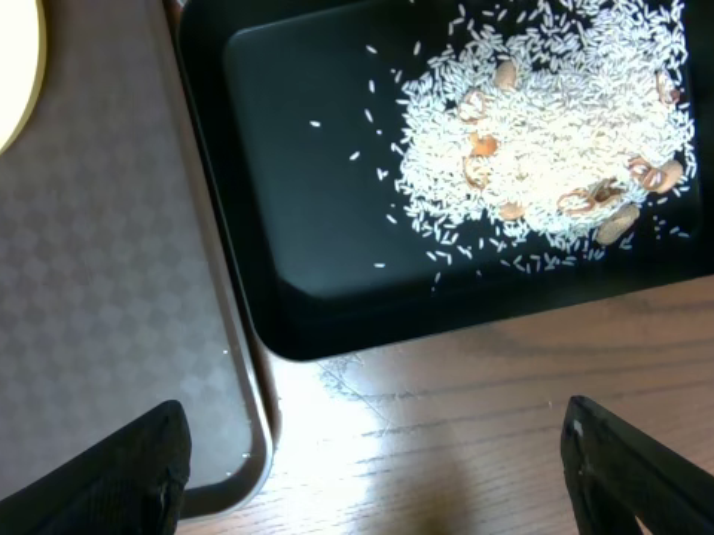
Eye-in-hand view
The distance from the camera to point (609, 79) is 25.9 centimeters.
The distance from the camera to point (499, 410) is 30.0 centimeters.
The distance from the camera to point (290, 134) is 26.9 centimeters.
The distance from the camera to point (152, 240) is 28.0 centimeters.
